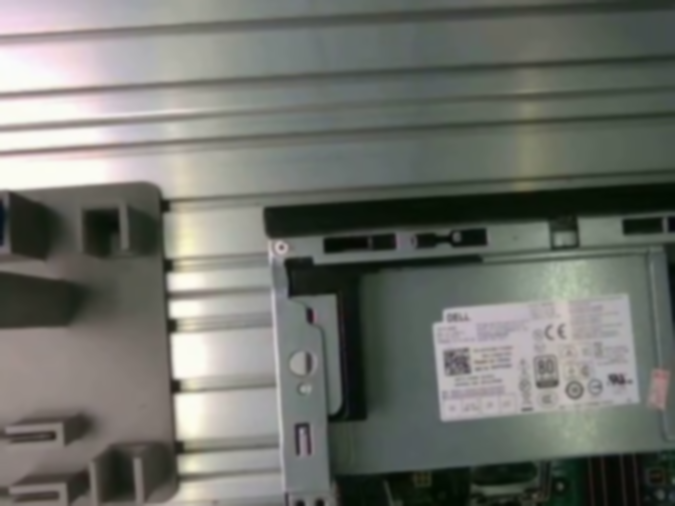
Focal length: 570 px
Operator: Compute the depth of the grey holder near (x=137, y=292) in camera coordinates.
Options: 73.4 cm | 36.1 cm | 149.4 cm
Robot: 36.1 cm
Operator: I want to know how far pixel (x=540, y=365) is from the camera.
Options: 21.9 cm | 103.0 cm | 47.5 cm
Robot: 21.9 cm
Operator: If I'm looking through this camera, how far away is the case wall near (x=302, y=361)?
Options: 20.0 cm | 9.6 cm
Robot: 20.0 cm
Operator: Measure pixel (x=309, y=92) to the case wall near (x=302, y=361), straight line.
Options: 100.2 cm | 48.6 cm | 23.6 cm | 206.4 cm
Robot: 23.6 cm
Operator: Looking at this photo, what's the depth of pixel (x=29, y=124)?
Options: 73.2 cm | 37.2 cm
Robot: 37.2 cm
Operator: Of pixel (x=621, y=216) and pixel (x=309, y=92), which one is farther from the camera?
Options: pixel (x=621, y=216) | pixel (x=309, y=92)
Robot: pixel (x=309, y=92)
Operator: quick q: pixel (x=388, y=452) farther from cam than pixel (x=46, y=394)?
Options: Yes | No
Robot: No
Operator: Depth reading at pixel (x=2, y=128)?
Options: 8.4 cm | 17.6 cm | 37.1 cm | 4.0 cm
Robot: 37.1 cm
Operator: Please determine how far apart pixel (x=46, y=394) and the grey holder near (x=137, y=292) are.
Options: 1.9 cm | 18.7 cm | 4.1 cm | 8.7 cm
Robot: 8.7 cm
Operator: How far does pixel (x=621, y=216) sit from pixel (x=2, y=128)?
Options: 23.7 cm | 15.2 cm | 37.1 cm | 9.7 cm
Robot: 37.1 cm
